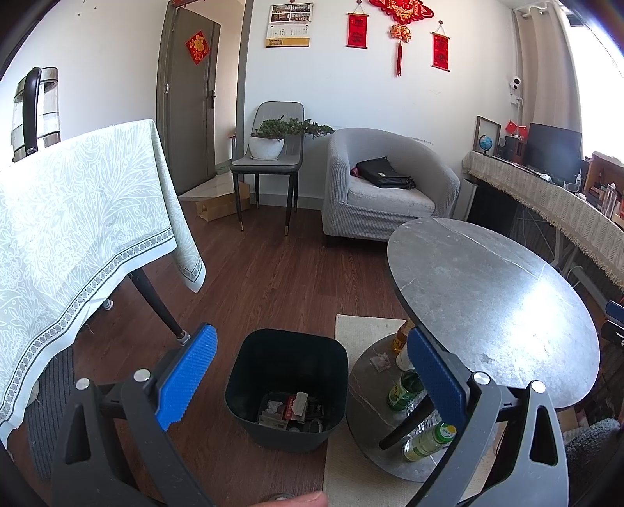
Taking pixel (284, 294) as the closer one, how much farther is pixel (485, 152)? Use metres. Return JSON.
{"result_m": 0.30}
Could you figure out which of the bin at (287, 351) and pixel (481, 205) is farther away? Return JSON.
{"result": "pixel (481, 205)"}
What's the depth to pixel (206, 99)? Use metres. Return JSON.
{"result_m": 2.05}
